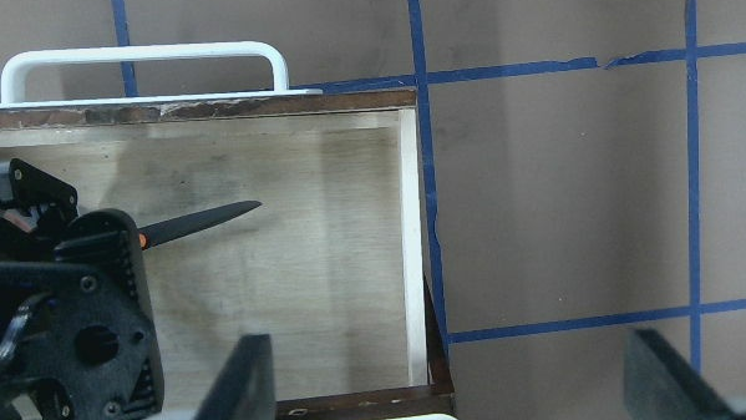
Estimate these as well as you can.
[request] how far to the handle @ column 18, row 67 from the fingertips
[reply] 312 millimeters
